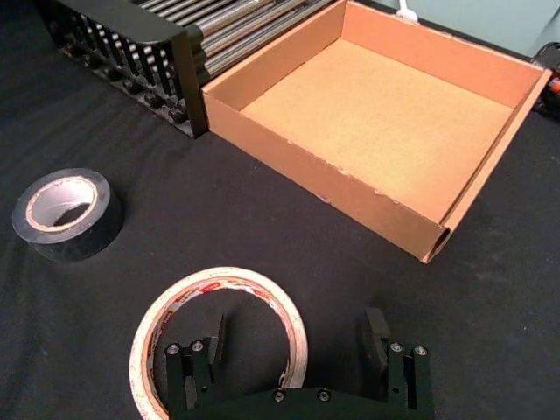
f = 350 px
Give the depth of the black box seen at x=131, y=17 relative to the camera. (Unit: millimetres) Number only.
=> 226
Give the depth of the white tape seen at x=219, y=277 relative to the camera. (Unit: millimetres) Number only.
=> 209
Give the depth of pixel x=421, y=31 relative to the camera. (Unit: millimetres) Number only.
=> 317
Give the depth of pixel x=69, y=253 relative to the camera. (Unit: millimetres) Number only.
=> 212
